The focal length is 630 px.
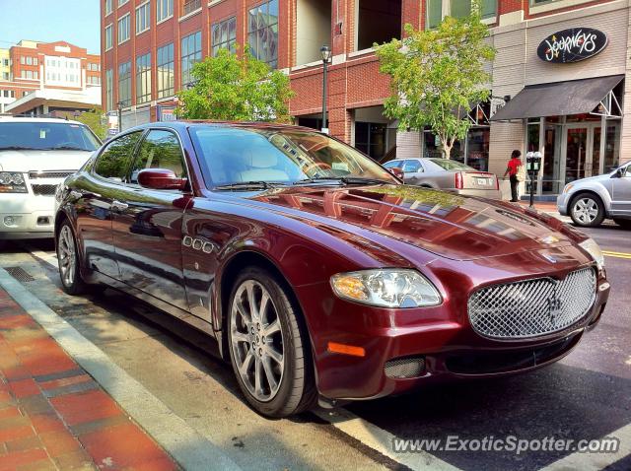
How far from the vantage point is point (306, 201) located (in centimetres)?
345

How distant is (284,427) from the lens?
10.1ft

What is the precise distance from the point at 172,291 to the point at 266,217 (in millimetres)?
1103

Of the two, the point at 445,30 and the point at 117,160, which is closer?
the point at 117,160

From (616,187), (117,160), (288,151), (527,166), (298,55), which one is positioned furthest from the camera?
(298,55)

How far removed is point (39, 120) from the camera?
9422 millimetres

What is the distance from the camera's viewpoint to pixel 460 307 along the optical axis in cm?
262

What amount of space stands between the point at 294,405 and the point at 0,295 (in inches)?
153

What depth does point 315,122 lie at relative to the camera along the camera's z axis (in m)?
33.0

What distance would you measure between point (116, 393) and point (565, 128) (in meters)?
19.8

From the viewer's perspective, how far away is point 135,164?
4.82 metres

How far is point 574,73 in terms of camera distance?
63.6 ft

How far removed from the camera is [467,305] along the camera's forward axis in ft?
8.64

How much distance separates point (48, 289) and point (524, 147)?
18.0 metres

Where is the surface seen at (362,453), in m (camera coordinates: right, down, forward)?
(0.21, 0.97, 2.80)

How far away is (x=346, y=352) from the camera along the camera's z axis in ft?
8.70

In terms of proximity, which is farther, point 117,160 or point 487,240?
point 117,160

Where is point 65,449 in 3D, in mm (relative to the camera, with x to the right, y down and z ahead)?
(-1091, 936, 2748)

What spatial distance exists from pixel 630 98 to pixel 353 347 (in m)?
18.3

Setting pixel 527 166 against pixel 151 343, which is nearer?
pixel 151 343

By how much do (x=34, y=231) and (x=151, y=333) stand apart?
4.21 meters

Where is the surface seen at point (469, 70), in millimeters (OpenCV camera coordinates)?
(4837, -5176, 19734)

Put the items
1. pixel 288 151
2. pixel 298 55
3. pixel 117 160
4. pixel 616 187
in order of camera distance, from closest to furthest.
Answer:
pixel 288 151, pixel 117 160, pixel 616 187, pixel 298 55
